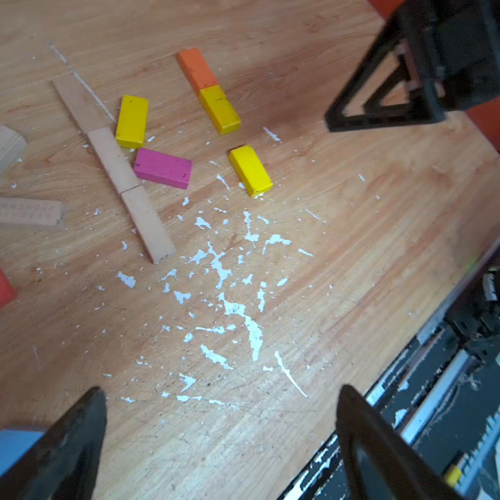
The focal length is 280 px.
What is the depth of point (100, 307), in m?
0.26
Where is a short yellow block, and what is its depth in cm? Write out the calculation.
Location: (256, 181)
Edge pixels: (238, 147), (263, 192)
Size in pixels = √((263 − 238)² + (192 − 147)²) = 51 px
Physical size ≈ 6.0 cm
Distance from the camera = focal length × physical size ÷ size in pixels = 280 × 6.0 ÷ 51 = 32.9 cm
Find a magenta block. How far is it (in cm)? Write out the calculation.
Location: (159, 167)
Edge pixels: (134, 161), (190, 175)
Size in pixels = √((190 − 134)² + (175 − 161)²) = 58 px
Physical size ≈ 6.1 cm
Distance from the camera = focal length × physical size ÷ size in pixels = 280 × 6.1 ÷ 58 = 29.4 cm
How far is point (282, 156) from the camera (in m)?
0.37
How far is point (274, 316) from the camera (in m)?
0.30
